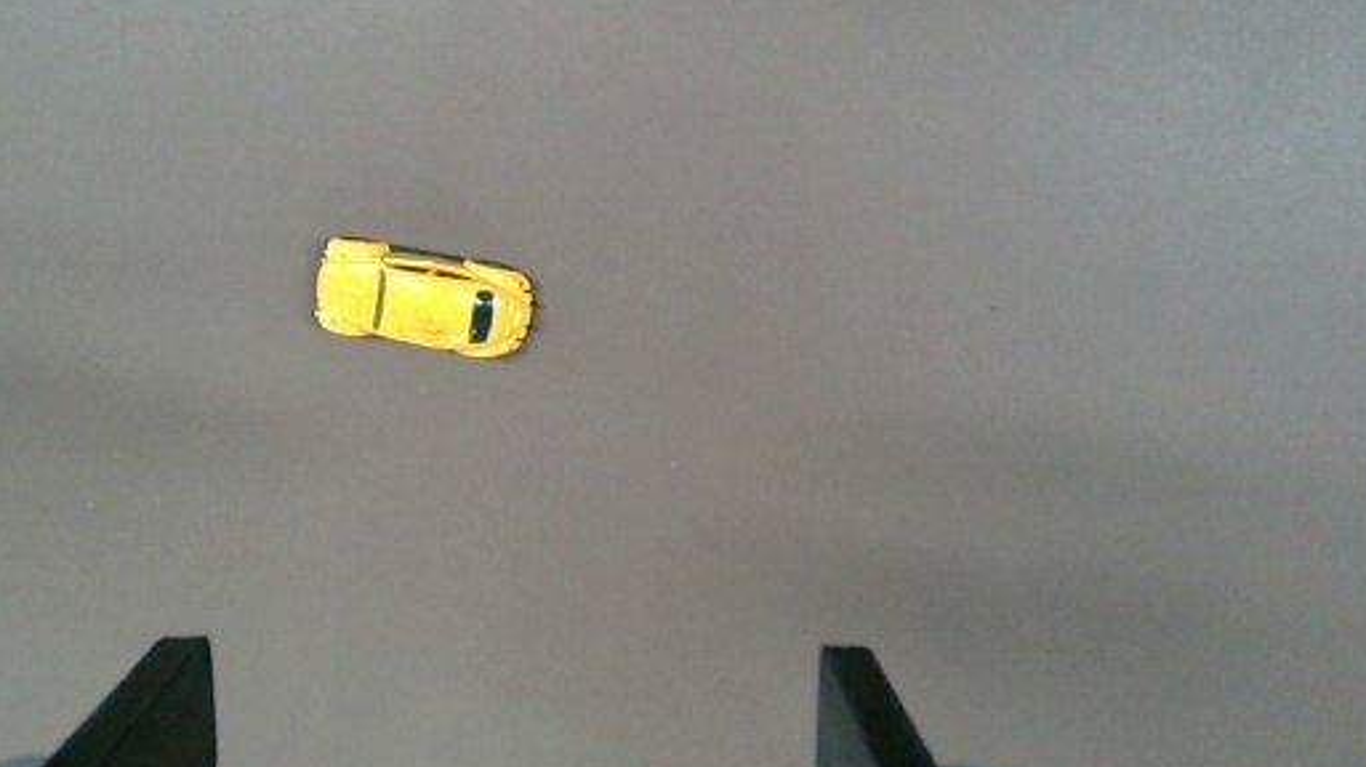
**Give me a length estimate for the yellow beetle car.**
~10.4 centimetres

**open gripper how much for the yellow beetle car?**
~4.3 centimetres

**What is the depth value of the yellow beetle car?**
~49.1 centimetres

